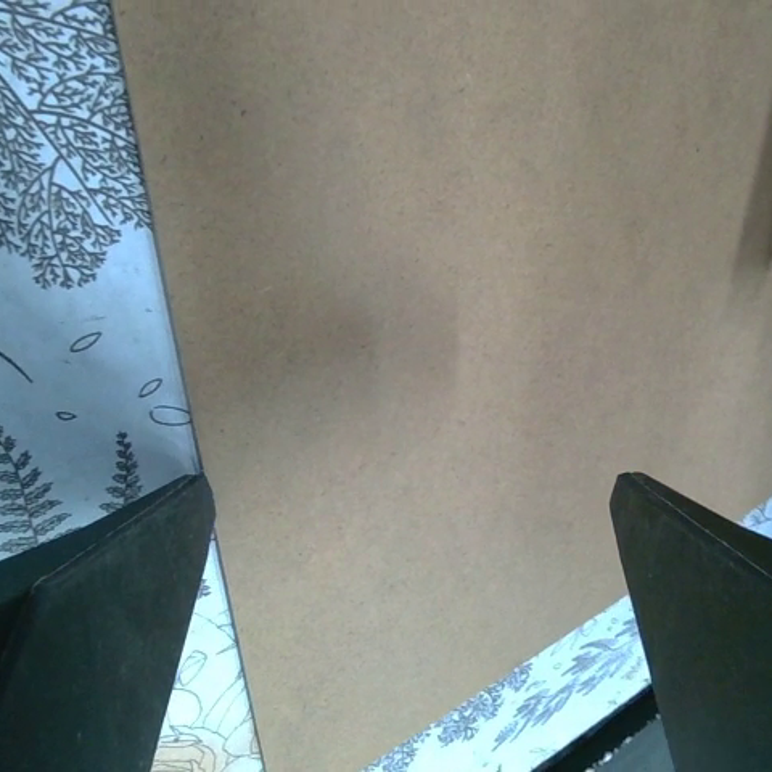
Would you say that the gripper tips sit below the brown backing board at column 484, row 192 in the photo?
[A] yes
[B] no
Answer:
[A]
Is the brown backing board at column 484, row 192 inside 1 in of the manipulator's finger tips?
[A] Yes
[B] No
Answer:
[B]
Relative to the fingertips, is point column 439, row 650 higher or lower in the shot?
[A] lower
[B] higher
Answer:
[A]
